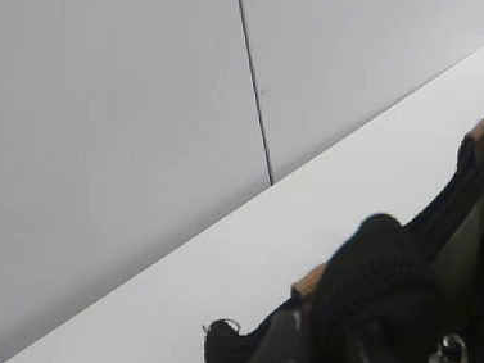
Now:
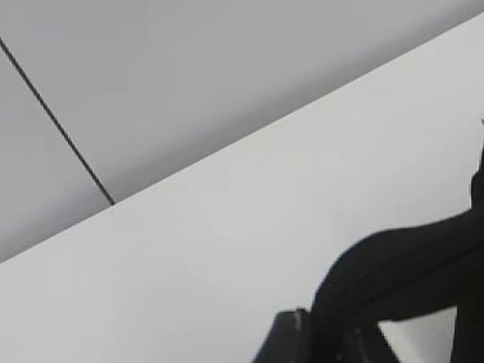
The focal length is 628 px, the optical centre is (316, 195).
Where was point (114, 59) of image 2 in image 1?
out of view
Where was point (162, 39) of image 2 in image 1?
out of view
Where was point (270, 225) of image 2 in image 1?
out of view
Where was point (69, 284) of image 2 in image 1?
out of view
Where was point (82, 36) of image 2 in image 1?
out of view
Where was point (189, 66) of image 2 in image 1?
out of view
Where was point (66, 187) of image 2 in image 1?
out of view
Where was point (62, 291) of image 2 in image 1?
out of view
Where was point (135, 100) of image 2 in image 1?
out of view
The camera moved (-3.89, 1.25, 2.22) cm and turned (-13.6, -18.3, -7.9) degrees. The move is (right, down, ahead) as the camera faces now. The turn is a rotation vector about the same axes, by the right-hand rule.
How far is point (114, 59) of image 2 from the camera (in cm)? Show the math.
Match in image 1: out of view, so can't triangulate
Depth ≈ 44.1 cm
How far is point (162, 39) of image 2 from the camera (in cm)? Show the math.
Match in image 1: out of view, so can't triangulate
Depth ≈ 44.9 cm
